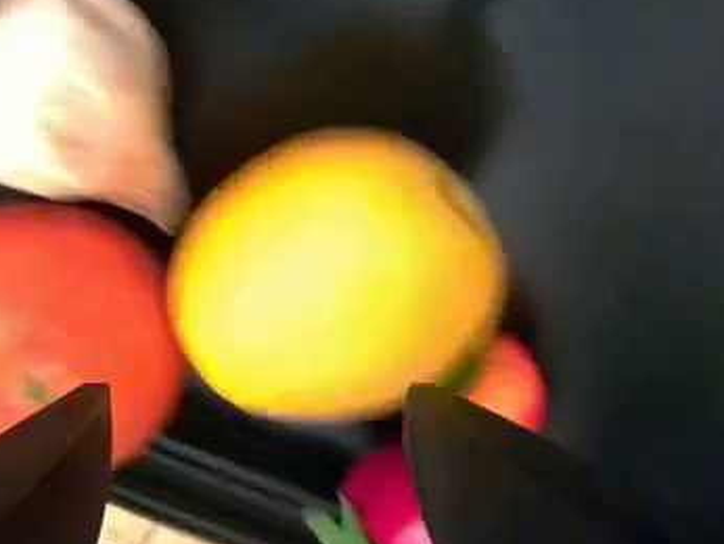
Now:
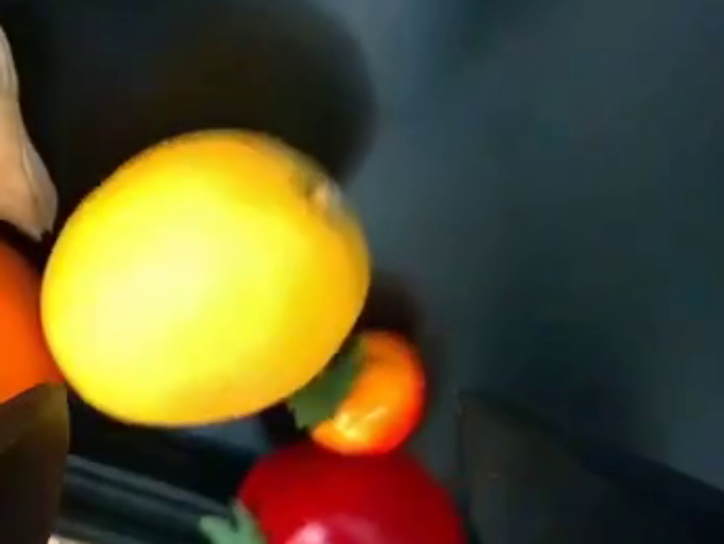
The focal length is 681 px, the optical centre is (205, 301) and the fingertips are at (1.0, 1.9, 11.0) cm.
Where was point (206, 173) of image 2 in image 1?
[344, 176]
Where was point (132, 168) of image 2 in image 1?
[269, 168]
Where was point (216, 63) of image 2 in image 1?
[351, 66]
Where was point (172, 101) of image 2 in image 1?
[305, 100]
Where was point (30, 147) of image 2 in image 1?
[172, 148]
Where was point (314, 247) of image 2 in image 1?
[451, 252]
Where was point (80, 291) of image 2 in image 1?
[210, 286]
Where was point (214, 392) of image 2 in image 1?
[337, 387]
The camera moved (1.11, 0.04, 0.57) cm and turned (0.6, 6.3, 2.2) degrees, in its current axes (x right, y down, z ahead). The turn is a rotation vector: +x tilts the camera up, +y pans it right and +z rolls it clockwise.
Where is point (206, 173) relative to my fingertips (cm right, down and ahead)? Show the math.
Match in image 1: (344, 176)
Lens distortion: small
Without the rotation = (344, 176) rotated by (-0.6, -6.3, -2.2) degrees = (263, 182)
Disparity in x = 263 - 206 = 57 px
Pixels from centre = 263 - 205 = 58 px
Depth = (focal length * move right - pixels from centre * move ahead) / disparity = (681 * 1.11 - 58 * 0.57) / 57 = (755.91 - 33.06) / 57 = 722.85 / 57 = 12.7 cm
Right of the camera = (x - centre x) * depth / focal length = (206 - 205) * 12.7 / 681 = 0.0 cm
Down from the camera = (y - centre y) * depth / focal length = (173 - 301) * 12.7 / 681 = -2.4 cm
From the fingertips = (right, down, depth) - fingertips = (0.0, -2.4, 12.7) - (1.0, 1.9, 11.0) = (-1.0, -4.3, 1.7) cm
Is that point where the fingertips would close? no
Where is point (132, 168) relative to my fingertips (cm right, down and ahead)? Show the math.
Match in image 1: (269, 168)
Lens distortion: small
Without the rotation = (269, 168) rotated by (-0.6, -6.3, -2.2) degrees = (189, 175)
Disparity in x = 189 - 132 = 57 px
Pixels from centre = 189 - 205 = -16 px
Depth = (focal length * move right - pixels from centre * move ahead) / disparity = (681 * 1.11 - (-16) * 0.57) / 57 = (755.91 - (-9.12)) / 57 = 765.03 / 57 = 13.4 cm
Right of the camera = (x - centre x) * depth / focal length = (132 - 205) * 13.4 / 681 = -1.4 cm
Down from the camera = (y - centre y) * depth / focal length = (168 - 301) * 13.4 / 681 = -2.6 cm
From the fingertips = (right, down, depth) - fingertips = (-1.4, -2.6, 13.4) - (1.0, 1.9, 11.0) = (-2.4, -4.5, 2.4) cm
Is that point where the fingertips would close? no
